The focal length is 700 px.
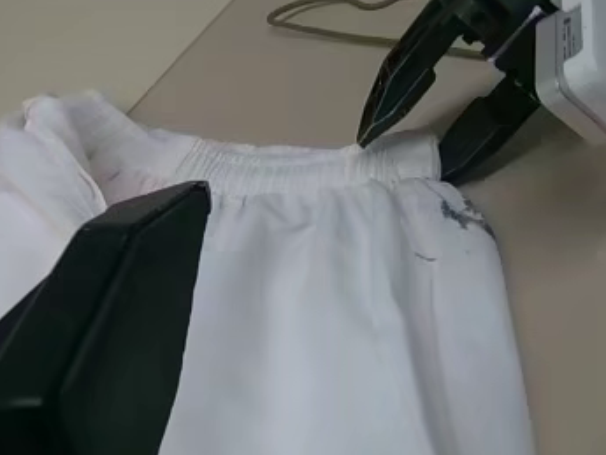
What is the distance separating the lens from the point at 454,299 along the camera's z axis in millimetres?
262

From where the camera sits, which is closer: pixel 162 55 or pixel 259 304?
pixel 259 304

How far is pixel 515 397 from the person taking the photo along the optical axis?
232mm

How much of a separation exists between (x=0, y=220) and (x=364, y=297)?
17.2 cm

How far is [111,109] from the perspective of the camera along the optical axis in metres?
0.397

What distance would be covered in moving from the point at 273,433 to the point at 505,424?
0.255 ft

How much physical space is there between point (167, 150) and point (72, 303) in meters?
0.302

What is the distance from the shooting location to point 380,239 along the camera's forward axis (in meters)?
0.286

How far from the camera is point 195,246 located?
0.100 meters

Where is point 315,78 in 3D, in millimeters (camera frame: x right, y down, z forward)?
(7, -88, 400)

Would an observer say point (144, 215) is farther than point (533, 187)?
No

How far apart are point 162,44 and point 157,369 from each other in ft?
1.387

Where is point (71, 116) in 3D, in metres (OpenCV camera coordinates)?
(-0.116, -0.056, 0.354)

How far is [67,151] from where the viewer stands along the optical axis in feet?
1.075

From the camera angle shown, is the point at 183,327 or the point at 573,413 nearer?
the point at 183,327

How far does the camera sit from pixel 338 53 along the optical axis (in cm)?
41.4

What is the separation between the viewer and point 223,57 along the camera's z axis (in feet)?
1.447

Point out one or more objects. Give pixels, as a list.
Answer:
- thin wire hanger (339, 7)
